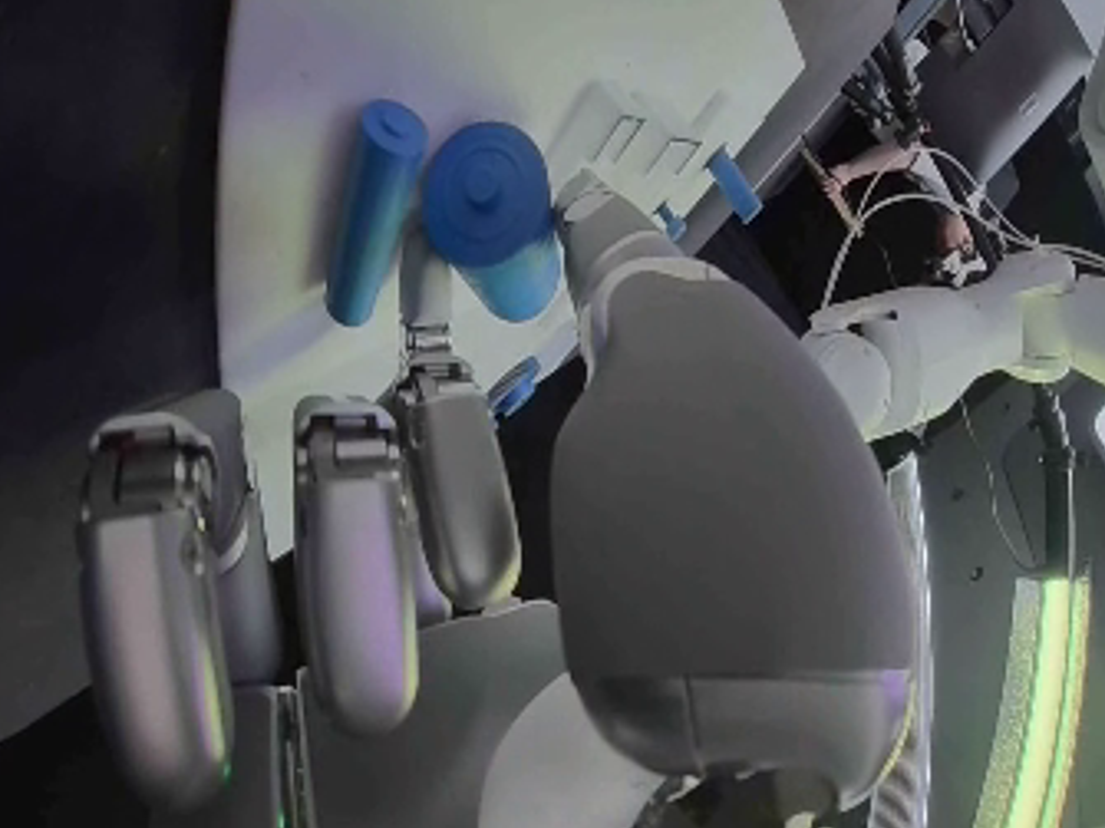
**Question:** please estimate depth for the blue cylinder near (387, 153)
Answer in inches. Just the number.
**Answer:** 3.0

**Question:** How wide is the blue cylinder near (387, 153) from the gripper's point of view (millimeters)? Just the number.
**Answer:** 13

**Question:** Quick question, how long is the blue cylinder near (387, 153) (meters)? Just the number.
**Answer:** 0.047

